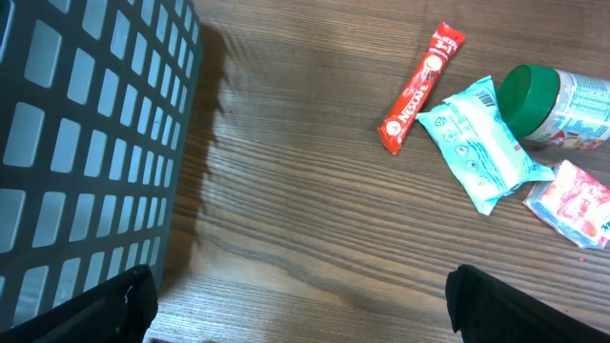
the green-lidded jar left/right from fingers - Right 21.6 cm.
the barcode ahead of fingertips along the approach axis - 23.3 cm.
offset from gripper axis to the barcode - Right 17.5 cm / up 0.7 cm.
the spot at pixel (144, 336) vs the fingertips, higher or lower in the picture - Lower.
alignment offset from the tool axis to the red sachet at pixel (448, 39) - Right 15.5 cm / up 5.5 cm.
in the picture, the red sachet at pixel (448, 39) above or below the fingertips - Above.
